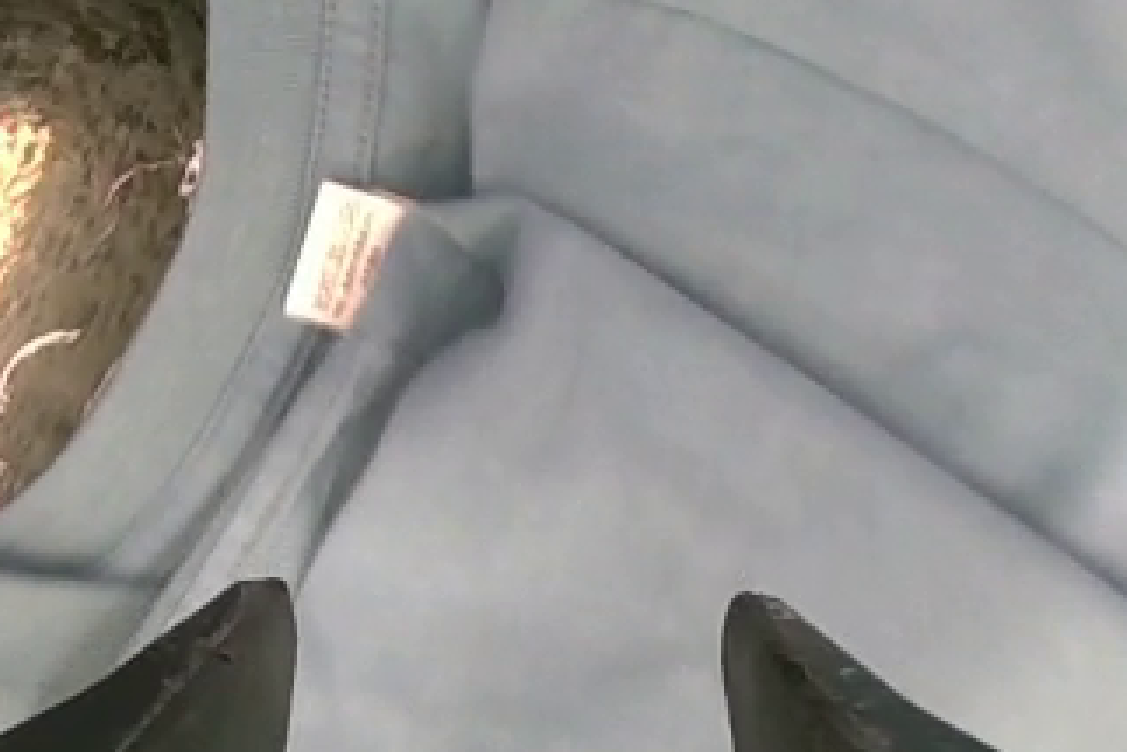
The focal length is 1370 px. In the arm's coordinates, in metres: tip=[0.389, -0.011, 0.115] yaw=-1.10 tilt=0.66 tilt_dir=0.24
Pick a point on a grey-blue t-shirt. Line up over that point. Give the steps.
Grey-blue t-shirt: at (943, 302)
Going straight down, the gripper lands at: (420, 440)
Gap right in the image ≈ 0.103 m
Gap up in the image ≈ 0.023 m
Image right, in the arm's axes = (cos(yaw), sin(yaw)) = (cos(-1.10), sin(-1.10)) = (0.454, -0.891)
Image up, in the arm's axes = (-sin(yaw), cos(yaw)) = (0.891, 0.454)
Move = gap right × image right + gap up × image up = 0.103 × (0.454, -0.891) + 0.023 × (0.891, 0.454) = (0.067, -0.081) m
Target = tip + move = (0.389, -0.011) + (0.067, -0.081) = (0.456, -0.092) m
Distance to move = √(0.067² + (-0.081)²) = 0.105 m
Lined up before moving (within 0.02 m)? 0.105 ≥ 0.02, so no
